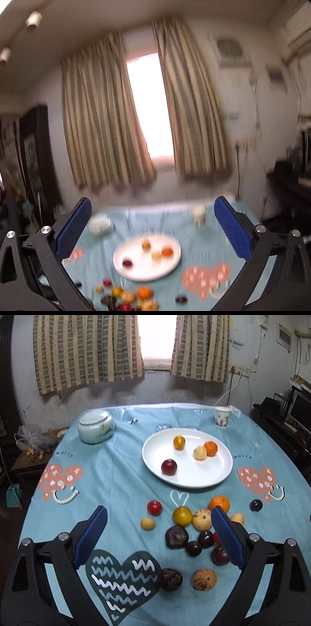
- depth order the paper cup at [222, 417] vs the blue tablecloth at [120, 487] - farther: paper cup
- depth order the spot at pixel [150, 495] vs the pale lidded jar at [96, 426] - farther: pale lidded jar at [96, 426]
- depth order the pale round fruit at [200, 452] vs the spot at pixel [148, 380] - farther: spot at pixel [148, 380]
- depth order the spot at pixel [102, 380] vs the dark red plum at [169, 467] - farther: spot at pixel [102, 380]
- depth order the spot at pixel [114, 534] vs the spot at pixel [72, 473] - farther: spot at pixel [72, 473]
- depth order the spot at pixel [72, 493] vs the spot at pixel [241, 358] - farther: spot at pixel [241, 358]
